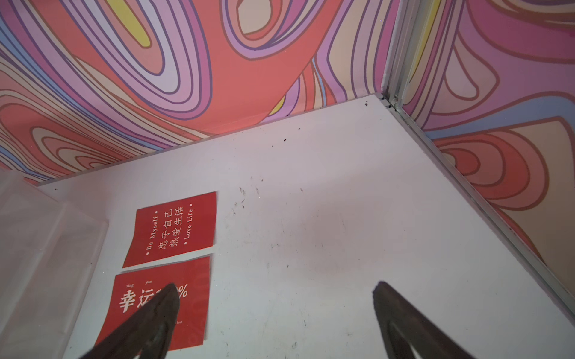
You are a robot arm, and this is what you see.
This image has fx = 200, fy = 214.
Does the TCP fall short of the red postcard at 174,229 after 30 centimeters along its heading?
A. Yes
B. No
B
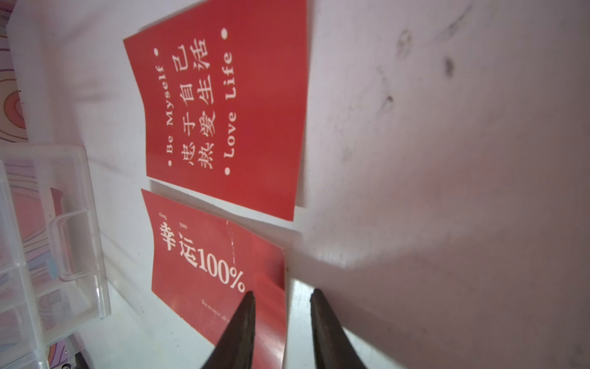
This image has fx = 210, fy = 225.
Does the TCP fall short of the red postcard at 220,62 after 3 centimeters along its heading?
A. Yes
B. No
A
